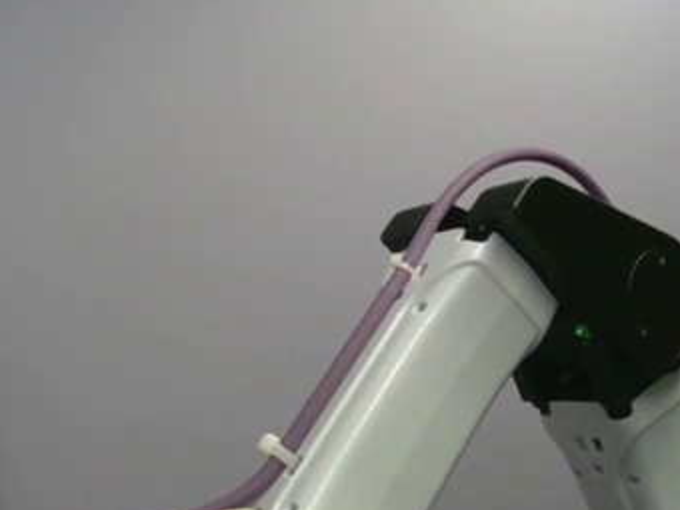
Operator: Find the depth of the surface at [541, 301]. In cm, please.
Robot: 36.3 centimeters
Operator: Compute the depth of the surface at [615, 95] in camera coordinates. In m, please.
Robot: 0.773 meters
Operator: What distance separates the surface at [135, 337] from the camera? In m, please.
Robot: 0.904 meters
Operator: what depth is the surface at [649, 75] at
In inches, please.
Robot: 30.1 inches
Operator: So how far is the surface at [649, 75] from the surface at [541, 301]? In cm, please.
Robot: 47.7 centimeters
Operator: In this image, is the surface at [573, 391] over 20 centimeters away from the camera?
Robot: yes
